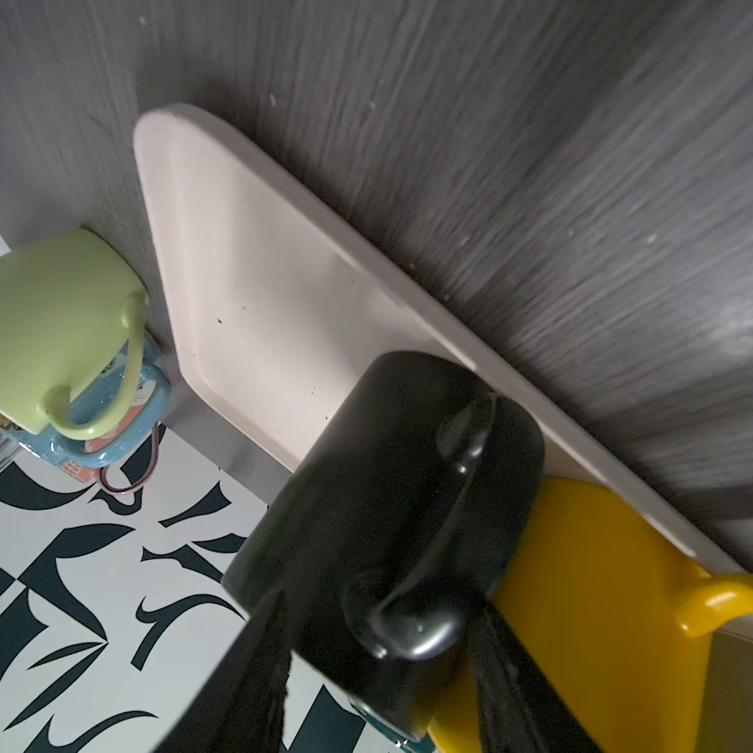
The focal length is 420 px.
Query: Which vertical line of a 3x3 composition grid lies farther from the light green cup: right or left?
Result: right
Query: A person stands opposite the camera, facing it. Is 'reach right from the light green cup' the right advice for getting the black mug?
Result: no
Query: If a level laser beam moves upward across the image from its bottom, which of the black mug or the light green cup does it cross first?
Result: the black mug
